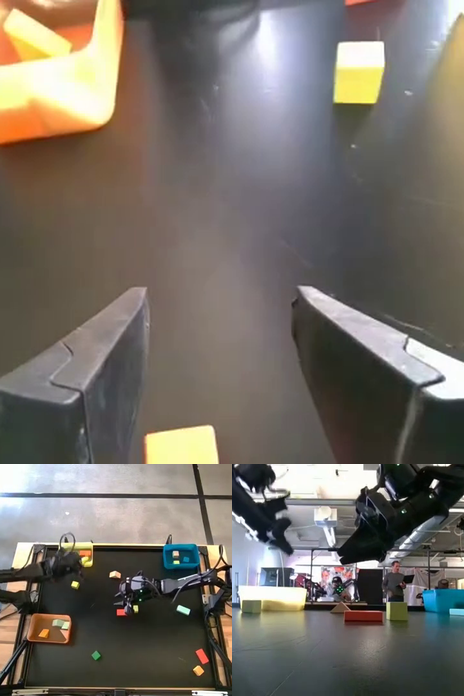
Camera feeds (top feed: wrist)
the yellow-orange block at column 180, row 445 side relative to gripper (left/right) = left
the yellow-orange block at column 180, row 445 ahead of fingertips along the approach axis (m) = 0.04
